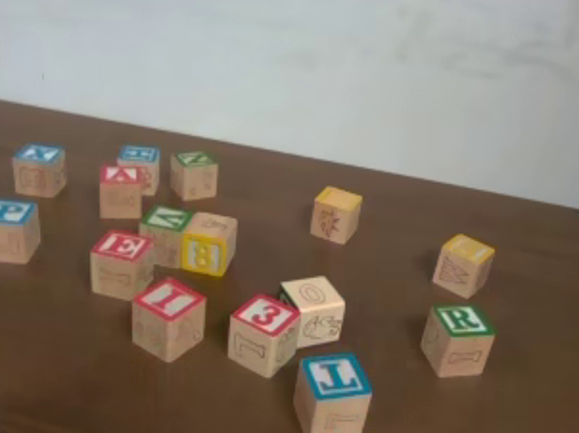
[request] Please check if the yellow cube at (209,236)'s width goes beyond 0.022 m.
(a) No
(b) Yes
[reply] b
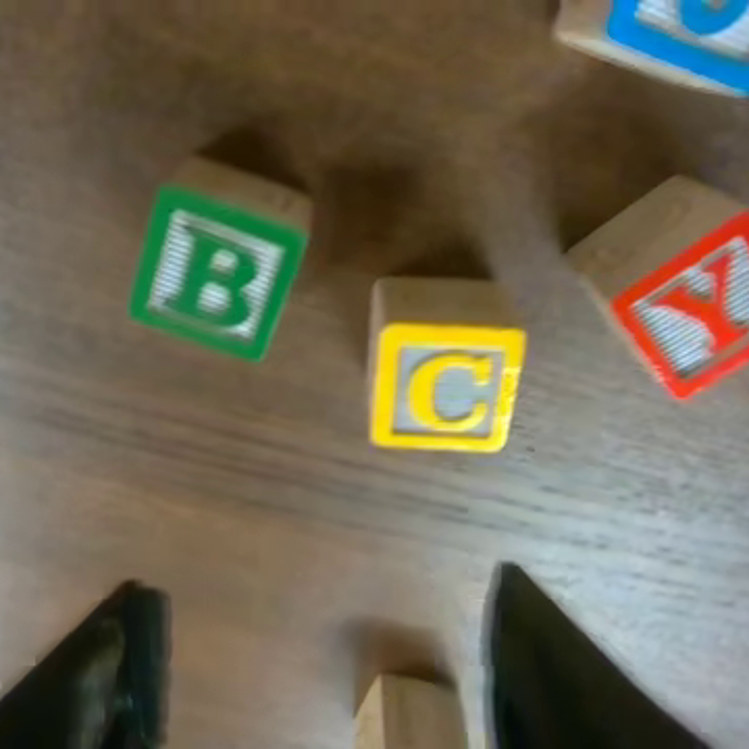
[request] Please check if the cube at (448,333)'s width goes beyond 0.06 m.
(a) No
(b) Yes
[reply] a
